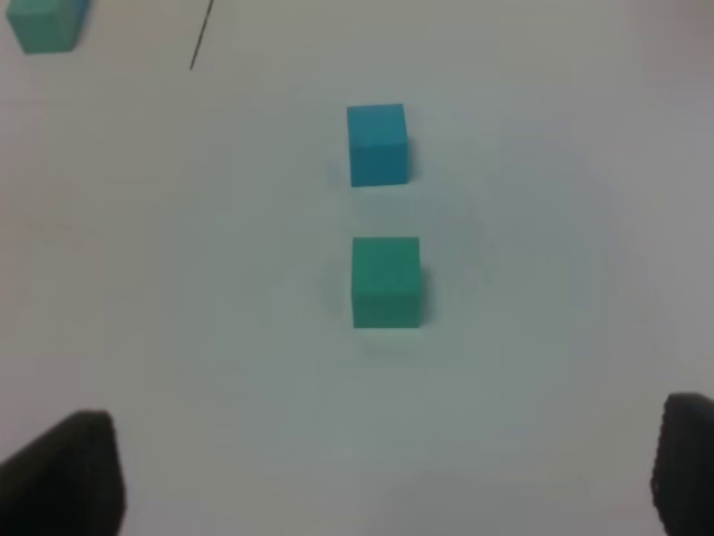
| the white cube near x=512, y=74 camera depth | Not in view |
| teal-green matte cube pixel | x=387, y=283 |
